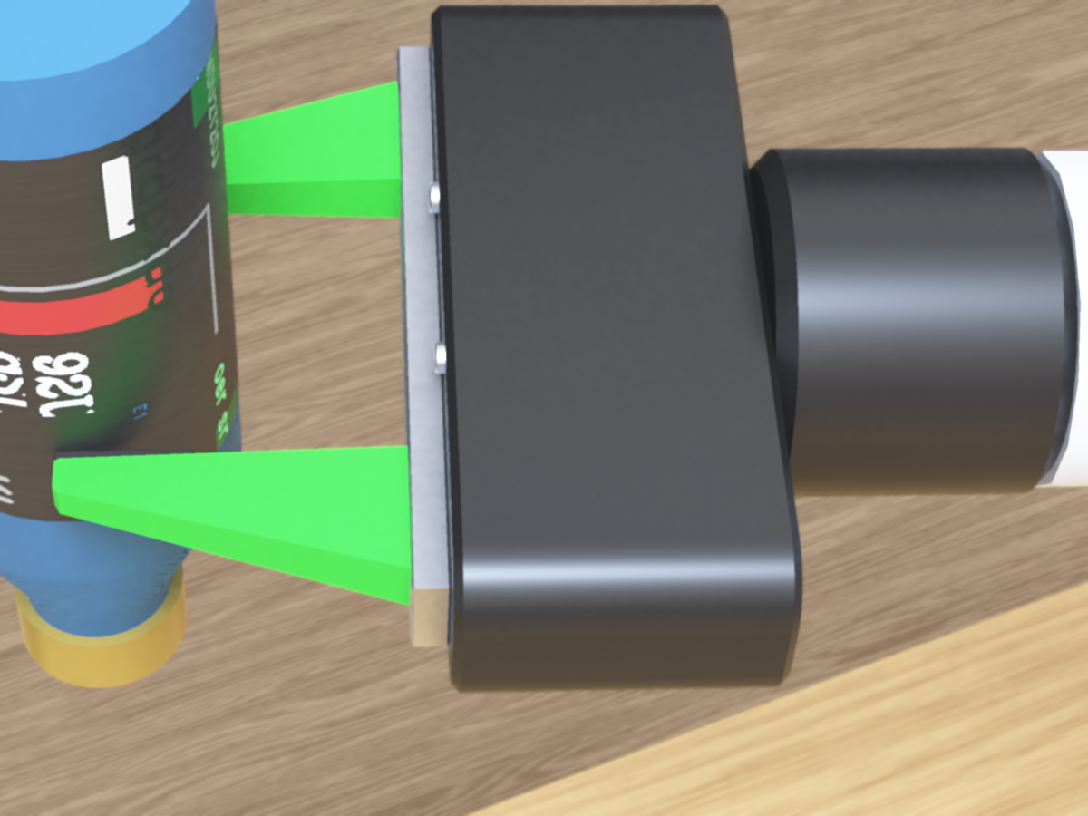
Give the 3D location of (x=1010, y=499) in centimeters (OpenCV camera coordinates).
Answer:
(31.1, 6.1, 184.8)

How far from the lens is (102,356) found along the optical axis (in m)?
0.411

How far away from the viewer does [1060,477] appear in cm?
44.5

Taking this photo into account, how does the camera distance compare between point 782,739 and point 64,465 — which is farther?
point 782,739

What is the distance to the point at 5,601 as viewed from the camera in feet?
5.739

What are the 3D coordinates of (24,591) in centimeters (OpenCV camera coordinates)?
(-8.8, 3.1, 47.1)

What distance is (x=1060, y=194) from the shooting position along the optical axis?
0.438m

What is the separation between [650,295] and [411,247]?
0.138ft

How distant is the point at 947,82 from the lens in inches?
84.56

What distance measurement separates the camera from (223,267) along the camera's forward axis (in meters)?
0.425

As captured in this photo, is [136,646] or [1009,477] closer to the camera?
[1009,477]

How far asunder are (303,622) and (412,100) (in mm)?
1298

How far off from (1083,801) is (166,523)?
0.440m

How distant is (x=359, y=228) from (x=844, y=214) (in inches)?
62.48

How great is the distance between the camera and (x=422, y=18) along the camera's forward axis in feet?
7.131

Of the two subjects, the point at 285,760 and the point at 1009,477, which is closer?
the point at 1009,477

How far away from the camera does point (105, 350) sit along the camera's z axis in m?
0.410
